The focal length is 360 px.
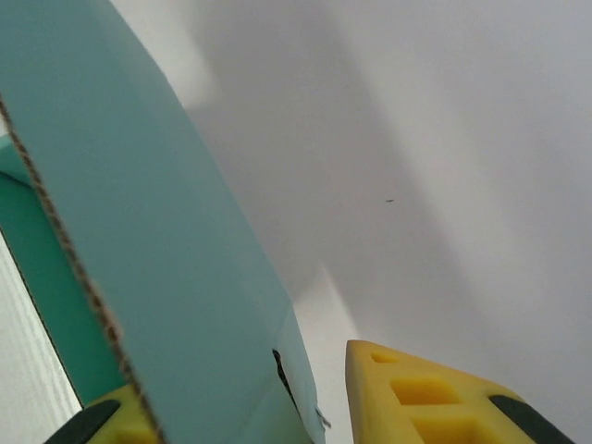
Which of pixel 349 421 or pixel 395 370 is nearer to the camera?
pixel 395 370

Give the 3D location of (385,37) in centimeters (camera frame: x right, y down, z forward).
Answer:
(6.4, -13.5, 26.3)

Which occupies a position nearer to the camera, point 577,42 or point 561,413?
point 561,413

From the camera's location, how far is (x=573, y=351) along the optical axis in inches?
9.11

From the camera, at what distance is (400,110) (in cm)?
25.3

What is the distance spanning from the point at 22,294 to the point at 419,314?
241 mm

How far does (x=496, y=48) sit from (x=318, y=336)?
24.6 cm

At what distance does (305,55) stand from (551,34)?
0.629ft

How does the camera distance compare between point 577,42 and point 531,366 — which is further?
point 577,42

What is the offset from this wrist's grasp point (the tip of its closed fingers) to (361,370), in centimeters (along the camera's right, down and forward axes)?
(1.2, -0.5, -1.9)

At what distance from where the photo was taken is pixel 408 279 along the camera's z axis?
232 mm

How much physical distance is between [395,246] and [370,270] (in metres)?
0.023

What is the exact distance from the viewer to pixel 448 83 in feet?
0.853

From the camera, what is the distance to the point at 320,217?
0.235 meters

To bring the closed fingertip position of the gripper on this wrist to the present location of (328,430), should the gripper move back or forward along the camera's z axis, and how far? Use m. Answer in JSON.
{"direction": "forward", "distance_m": 0.118}

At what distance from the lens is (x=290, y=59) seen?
253 millimetres

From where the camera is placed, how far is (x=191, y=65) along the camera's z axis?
247mm

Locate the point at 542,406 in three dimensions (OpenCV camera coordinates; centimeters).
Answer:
(15.3, 11.6, 22.4)

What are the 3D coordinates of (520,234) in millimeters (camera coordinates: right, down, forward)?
(151, 9, 243)

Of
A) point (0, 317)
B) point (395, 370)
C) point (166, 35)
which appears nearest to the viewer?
point (395, 370)

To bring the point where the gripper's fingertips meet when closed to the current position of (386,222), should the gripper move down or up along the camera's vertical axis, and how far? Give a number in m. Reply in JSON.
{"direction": "up", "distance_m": 0.035}

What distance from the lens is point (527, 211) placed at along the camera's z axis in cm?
24.7

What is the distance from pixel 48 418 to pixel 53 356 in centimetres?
3.3

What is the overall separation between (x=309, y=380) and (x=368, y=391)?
16.4 cm

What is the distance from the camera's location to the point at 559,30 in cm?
27.5

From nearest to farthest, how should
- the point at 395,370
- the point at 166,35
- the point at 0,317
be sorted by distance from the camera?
the point at 395,370
the point at 0,317
the point at 166,35

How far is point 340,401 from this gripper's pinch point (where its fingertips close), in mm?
144
